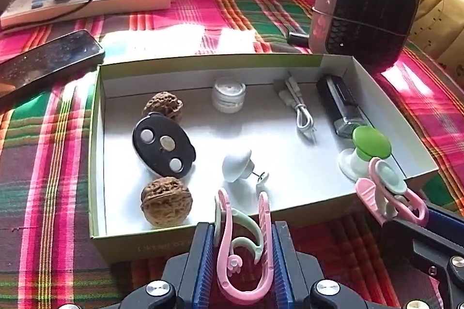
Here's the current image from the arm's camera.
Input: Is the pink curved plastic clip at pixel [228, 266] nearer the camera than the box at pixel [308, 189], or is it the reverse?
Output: pink curved plastic clip
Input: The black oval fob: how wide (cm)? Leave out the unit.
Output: 4.5
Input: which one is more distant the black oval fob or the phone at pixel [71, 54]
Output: phone
